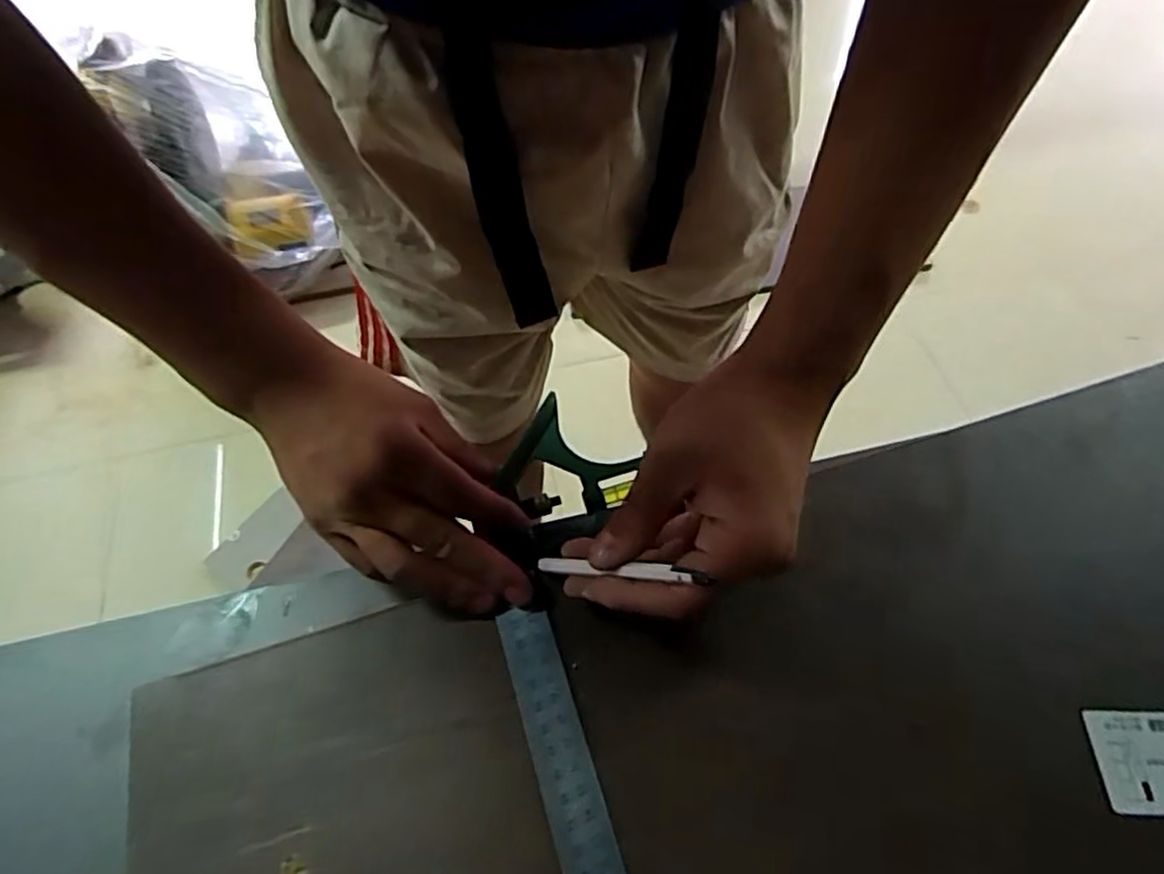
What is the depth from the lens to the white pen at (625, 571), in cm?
31.6
